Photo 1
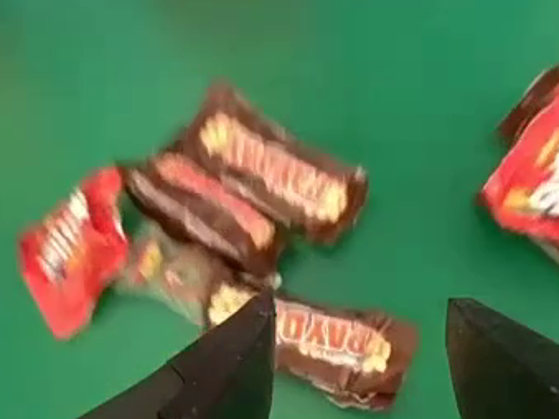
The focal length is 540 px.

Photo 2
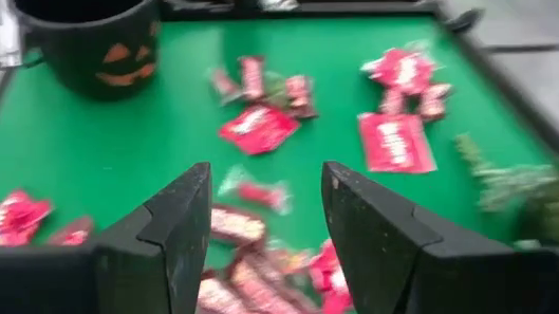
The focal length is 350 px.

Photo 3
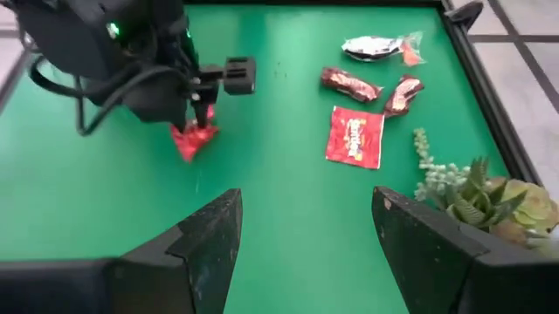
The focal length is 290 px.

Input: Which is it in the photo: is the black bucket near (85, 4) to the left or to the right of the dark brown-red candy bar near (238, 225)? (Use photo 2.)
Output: Left.
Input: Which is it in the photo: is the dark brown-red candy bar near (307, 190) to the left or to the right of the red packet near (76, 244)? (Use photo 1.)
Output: Right.
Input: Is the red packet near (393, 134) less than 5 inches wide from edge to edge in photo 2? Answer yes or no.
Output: Yes.
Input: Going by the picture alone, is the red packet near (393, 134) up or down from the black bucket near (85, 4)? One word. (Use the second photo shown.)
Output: Down.
